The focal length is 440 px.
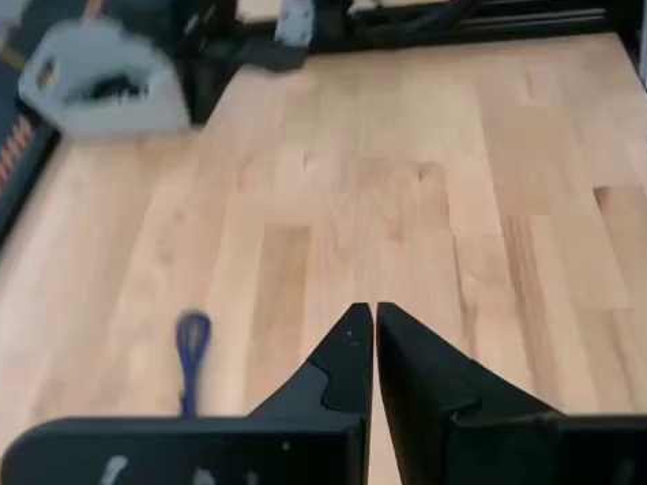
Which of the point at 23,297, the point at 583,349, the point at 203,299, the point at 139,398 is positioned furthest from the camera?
the point at 23,297

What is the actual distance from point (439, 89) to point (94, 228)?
43.1 cm

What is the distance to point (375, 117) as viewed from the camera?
1.719 ft

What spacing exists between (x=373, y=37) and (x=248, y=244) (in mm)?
335

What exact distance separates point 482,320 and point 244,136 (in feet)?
1.13

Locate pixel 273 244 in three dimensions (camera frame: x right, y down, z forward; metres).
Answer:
(-0.050, 0.002, 0.446)

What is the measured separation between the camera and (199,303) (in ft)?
1.38

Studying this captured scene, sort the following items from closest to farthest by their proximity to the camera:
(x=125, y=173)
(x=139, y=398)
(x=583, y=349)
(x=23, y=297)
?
(x=583, y=349) < (x=139, y=398) < (x=23, y=297) < (x=125, y=173)

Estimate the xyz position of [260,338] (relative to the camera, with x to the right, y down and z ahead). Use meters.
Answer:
(-0.055, 0.085, 0.393)

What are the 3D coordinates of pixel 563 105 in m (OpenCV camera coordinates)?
(0.272, -0.155, 0.493)

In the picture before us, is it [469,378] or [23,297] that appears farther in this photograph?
[23,297]

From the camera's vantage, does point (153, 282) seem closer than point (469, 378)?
No

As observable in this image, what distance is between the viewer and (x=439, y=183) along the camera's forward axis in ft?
1.50

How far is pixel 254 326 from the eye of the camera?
0.40m

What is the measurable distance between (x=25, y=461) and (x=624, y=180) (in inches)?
20.24

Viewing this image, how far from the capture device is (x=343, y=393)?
0.06m

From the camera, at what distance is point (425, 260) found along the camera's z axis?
0.41 metres

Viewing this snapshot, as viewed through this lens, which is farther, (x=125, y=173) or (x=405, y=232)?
(x=125, y=173)

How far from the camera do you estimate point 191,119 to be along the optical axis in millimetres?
423

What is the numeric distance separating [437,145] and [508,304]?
198 mm

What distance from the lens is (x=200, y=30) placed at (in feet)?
1.15

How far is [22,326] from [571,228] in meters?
0.54

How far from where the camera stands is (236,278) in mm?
430
